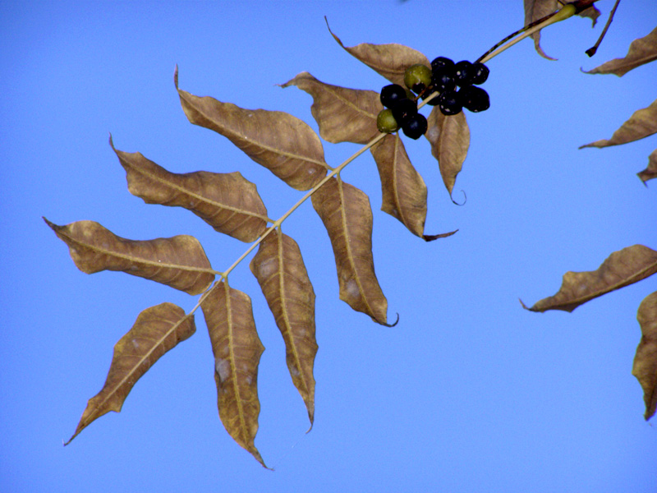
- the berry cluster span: 0.049 m
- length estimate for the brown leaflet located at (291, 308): 0.081 m
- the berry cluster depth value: 0.279 m
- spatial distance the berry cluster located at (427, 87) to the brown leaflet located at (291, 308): 0.106 m
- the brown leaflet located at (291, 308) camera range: 0.282 m
